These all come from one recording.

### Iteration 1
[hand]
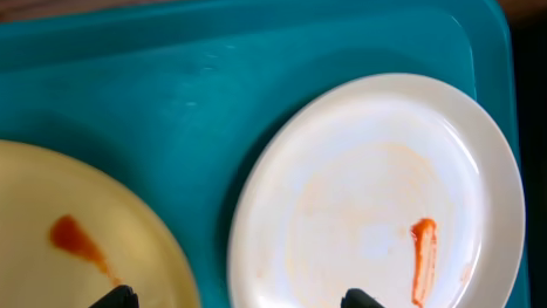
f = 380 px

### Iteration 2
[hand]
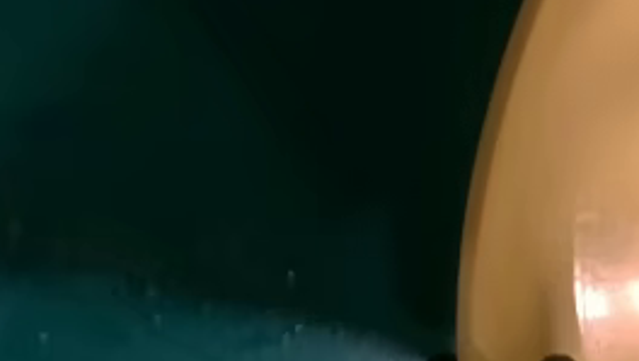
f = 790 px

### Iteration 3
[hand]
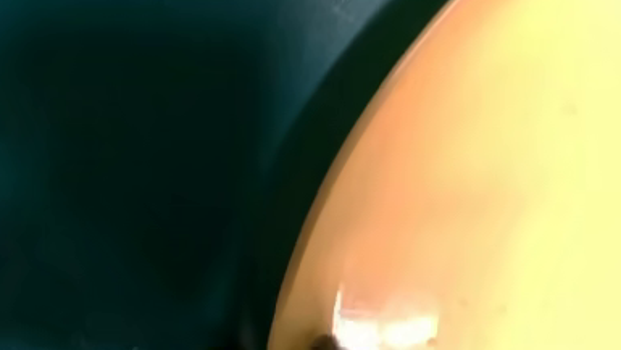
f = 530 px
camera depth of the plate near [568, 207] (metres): 0.104
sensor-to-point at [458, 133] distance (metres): 0.095
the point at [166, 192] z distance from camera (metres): 0.089
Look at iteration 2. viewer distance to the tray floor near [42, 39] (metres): 0.092
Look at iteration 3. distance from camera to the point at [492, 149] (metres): 0.097
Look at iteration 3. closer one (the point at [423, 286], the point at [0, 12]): point at [0, 12]
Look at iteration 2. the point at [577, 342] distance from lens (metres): 0.094
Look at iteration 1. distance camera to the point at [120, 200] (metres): 0.168
